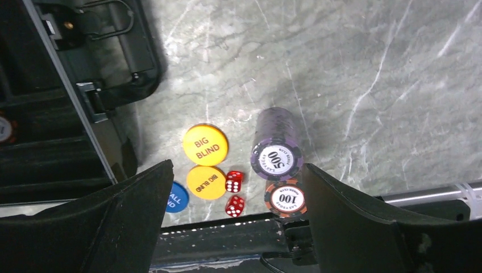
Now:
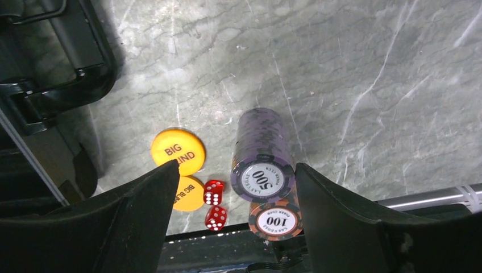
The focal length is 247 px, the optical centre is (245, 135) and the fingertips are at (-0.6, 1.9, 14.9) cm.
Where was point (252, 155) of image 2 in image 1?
[268, 139]
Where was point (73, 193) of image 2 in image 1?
[120, 174]
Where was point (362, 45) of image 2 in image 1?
[360, 55]
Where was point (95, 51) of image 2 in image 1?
[148, 59]
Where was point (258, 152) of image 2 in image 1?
[273, 136]
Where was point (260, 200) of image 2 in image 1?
[274, 178]
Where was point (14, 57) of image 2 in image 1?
[89, 64]
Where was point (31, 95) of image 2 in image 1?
[100, 92]
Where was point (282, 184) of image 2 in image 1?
[292, 164]
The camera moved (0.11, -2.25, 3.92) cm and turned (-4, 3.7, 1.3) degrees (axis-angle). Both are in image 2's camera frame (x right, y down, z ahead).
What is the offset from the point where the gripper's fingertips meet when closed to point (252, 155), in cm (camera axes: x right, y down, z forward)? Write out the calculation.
Match in image 1: (268, 139)
Lens distortion: small
Corrected for the turn = (268, 139) rotated by (4, -3.7, -1.3) degrees = (252, 121)
Disparity in y = 121 - 155 = -34 px
Pixels from centre = 121 - 135 = -14 px
Depth = (focal length * move down - pixels from centre * move ahead) / disparity = (247 * (-2.25) - (-14) * 3.92) / (-34) = (-555.75 - (-54.88)) / (-34) = -500.87 / (-34) = 14.7 cm
Right of the camera = (x - centre x) * depth / focal length = (252 - 245) * 14.7 / 247 = 0.4 cm
Down from the camera = (y - centre y) * depth / focal length = (155 - 135) * 14.7 / 247 = 1.2 cm
Offset = (right, down, depth) - fingertips = (0.4, 1.2, 14.7) - (-0.6, 1.9, 14.9) = (1.0, -0.7, -0.2) cm
Between the fingers? yes
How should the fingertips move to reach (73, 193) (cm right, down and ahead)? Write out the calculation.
Match in image 1: (120, 174)
Lens distortion: small
Corrected for the turn = (120, 174) rotated by (4, -3.7, -1.3) degrees = (101, 161)
Disparity in y = 161 - 193 = -32 px
Pixels from centre = 161 - 135 = 26 px
Depth = (focal length * move down - pixels from centre * move ahead) / disparity = (247 * (-2.25) - 26 * 3.92) / (-32) = (-555.75 - 101.92) / (-32) = -657.67 / (-32) = 20.6 cm
Right of the camera ~ -14.6 cm
Down from the camera ~ 4.9 cm
Offset = (right, down, depth) - fingertips = (-14.6, 4.9, 20.6) - (-0.6, 1.9, 14.9) = (-14.0, 3.0, 5.7) cm
Between the fingers? no
